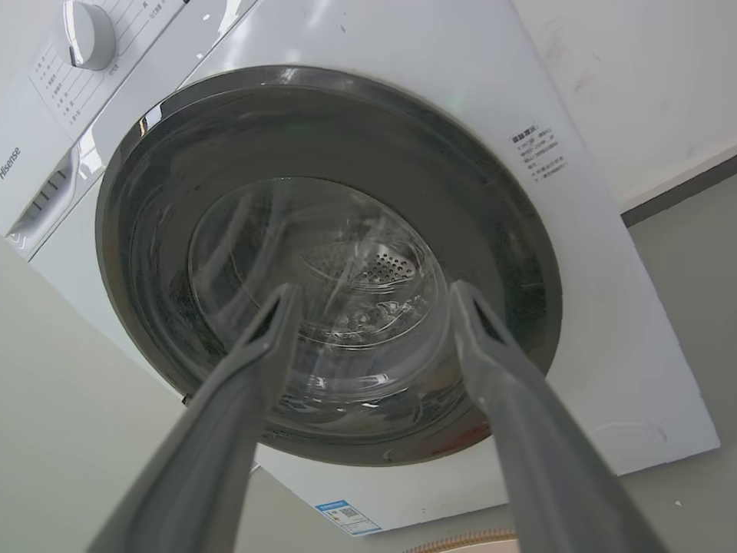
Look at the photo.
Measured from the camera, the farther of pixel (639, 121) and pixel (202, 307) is pixel (639, 121).
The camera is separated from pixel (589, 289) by 371 mm.
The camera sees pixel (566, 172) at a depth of 320 mm.
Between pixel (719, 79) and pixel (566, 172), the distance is 745 mm.
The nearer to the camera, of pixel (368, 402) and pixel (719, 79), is pixel (368, 402).
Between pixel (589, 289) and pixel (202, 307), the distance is 438 mm.
